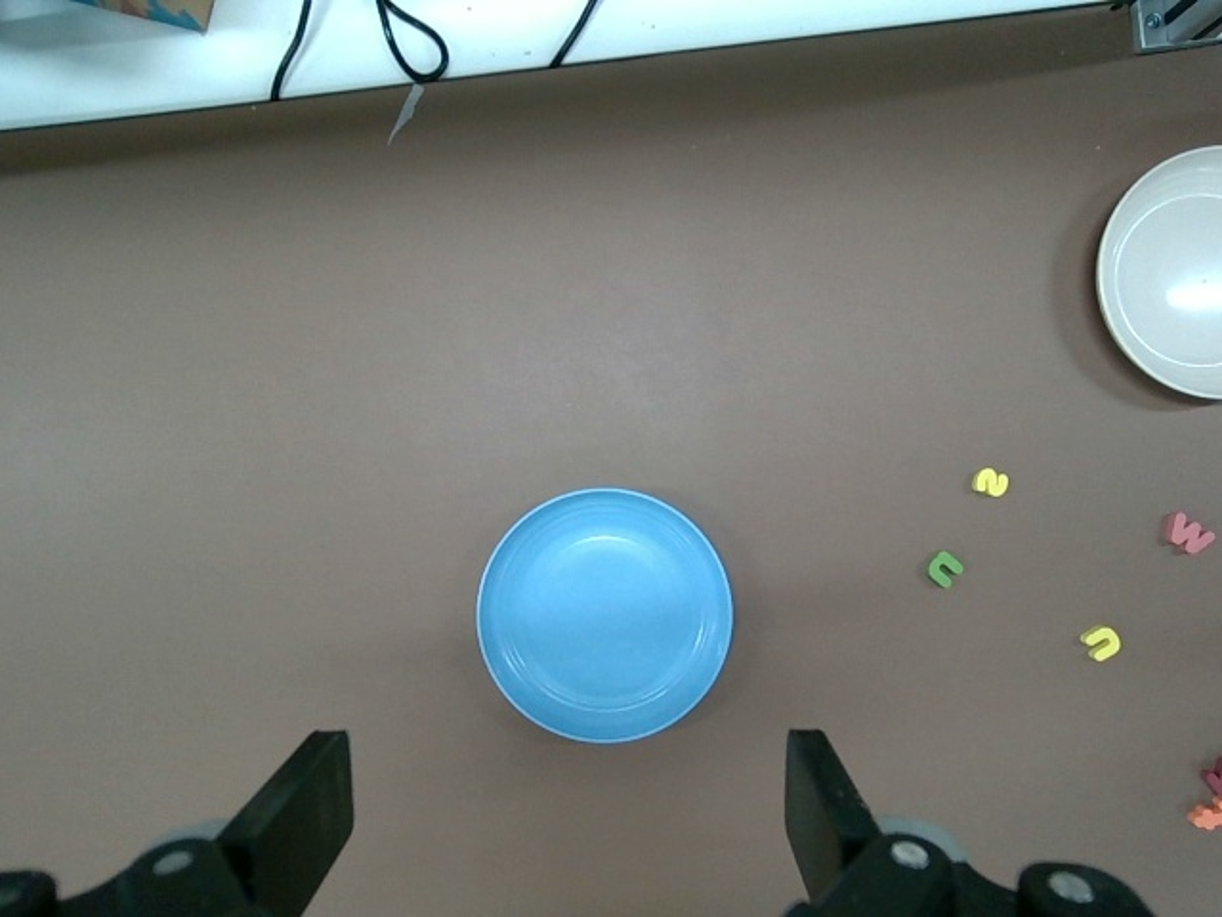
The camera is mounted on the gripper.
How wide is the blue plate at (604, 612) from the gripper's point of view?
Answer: About 19.7 cm.
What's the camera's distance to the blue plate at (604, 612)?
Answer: About 58.9 cm.
